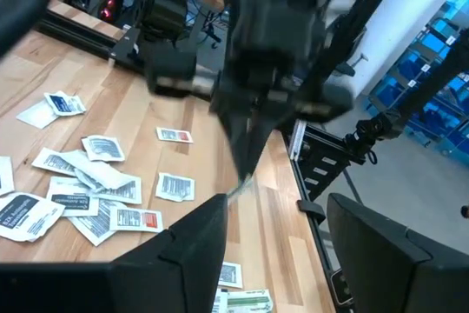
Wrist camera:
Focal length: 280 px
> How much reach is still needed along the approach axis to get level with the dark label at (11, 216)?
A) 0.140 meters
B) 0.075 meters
A) 0.140 meters
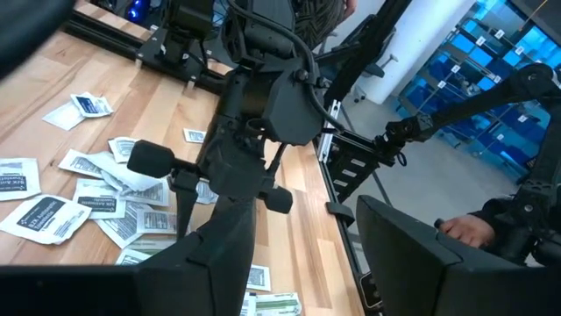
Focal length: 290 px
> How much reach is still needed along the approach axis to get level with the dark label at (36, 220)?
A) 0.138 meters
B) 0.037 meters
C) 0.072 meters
A) 0.138 meters
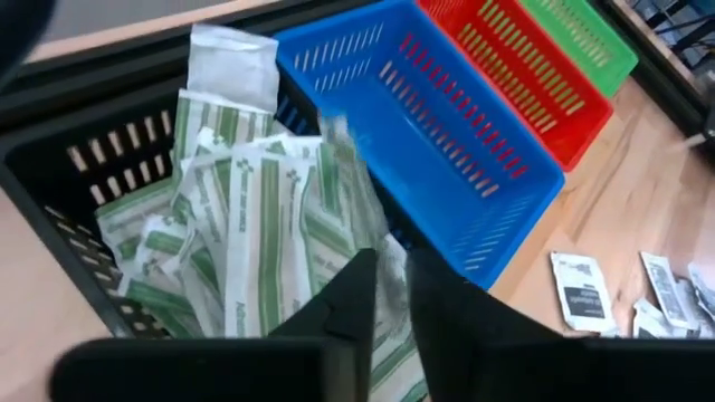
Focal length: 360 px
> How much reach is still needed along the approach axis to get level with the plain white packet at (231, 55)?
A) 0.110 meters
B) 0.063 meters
B) 0.063 meters
